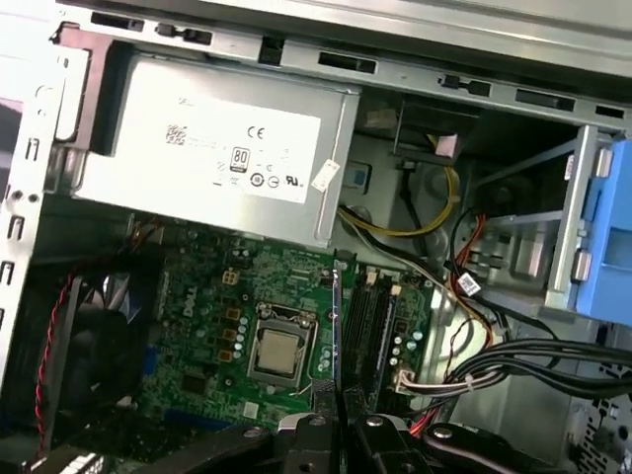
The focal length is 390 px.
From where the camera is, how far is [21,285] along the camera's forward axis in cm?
18.3

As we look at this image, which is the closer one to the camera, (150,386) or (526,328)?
(526,328)

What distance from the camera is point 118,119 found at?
196mm

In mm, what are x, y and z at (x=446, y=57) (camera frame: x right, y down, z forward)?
(59, -81, 171)

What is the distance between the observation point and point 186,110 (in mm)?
194

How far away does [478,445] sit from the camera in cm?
9.6

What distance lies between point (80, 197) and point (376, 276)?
217 mm

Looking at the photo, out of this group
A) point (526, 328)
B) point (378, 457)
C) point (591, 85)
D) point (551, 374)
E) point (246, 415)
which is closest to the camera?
point (378, 457)

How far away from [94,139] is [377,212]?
0.729ft

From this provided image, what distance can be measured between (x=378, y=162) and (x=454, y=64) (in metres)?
0.164

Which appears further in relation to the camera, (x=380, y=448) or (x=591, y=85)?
(x=591, y=85)

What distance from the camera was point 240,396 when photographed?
33.4 cm

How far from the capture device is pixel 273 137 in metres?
0.191

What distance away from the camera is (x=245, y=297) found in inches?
13.16

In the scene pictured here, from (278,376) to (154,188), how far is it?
7.86 inches

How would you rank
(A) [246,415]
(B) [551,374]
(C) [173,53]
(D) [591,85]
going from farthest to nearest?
(A) [246,415]
(B) [551,374]
(C) [173,53]
(D) [591,85]

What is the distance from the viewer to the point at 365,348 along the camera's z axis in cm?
32.3

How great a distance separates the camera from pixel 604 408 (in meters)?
0.310

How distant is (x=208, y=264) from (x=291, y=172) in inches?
6.87

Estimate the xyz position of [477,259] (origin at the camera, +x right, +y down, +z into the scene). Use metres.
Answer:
(0.137, 0.015, 0.329)

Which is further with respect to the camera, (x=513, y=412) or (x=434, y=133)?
(x=513, y=412)

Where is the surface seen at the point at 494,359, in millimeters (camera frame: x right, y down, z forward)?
(121, 80, 261)

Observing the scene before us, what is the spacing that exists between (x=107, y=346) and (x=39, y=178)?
0.356 feet
